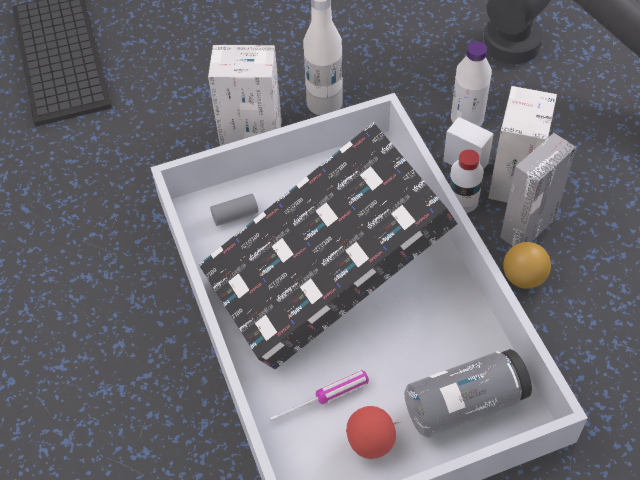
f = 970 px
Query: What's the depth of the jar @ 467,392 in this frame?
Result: 1.23 m
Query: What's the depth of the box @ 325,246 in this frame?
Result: 1.31 m
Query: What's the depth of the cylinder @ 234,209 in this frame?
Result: 1.46 m
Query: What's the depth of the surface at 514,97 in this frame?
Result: 1.40 m
